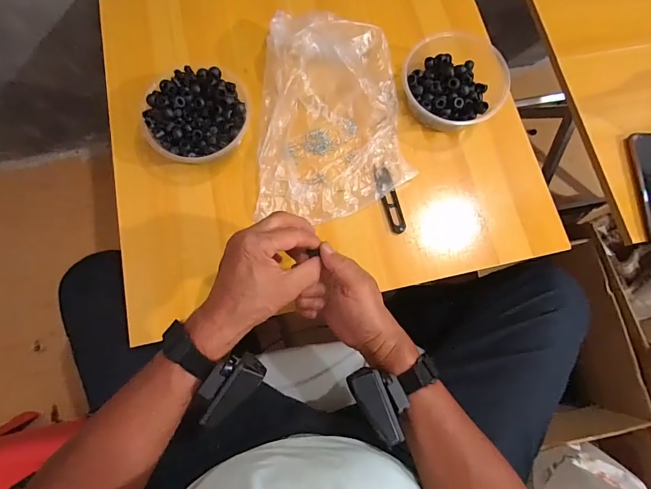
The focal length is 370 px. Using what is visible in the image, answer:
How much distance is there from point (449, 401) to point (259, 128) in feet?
1.384

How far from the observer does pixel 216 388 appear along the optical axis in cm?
34.6

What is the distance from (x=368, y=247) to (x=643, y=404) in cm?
66.2

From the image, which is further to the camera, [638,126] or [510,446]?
[638,126]

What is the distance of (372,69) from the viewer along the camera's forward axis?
0.537 meters

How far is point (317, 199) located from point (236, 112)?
160mm

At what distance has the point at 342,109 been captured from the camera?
53.9cm

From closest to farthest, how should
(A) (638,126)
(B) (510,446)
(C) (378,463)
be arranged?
(C) (378,463)
(B) (510,446)
(A) (638,126)

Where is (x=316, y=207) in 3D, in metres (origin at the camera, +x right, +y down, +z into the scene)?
(-0.013, -0.053, 0.517)

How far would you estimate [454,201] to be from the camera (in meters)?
0.525

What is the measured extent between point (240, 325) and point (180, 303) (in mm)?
168

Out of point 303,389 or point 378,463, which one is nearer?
point 378,463

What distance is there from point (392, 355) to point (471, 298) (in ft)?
0.754

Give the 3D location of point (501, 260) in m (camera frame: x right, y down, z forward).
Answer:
(0.238, 0.021, 0.514)

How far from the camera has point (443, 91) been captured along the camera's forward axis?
0.519 meters

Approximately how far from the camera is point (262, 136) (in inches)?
20.89

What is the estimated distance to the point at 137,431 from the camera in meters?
0.331

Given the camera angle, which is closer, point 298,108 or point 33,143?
point 298,108

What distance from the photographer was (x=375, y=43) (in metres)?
0.539

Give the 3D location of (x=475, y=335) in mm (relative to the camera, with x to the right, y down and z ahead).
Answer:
(215, 130, 553)

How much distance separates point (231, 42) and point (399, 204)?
364 mm

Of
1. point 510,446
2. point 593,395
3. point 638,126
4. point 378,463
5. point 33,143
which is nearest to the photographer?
point 378,463

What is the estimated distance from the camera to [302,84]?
0.515 m
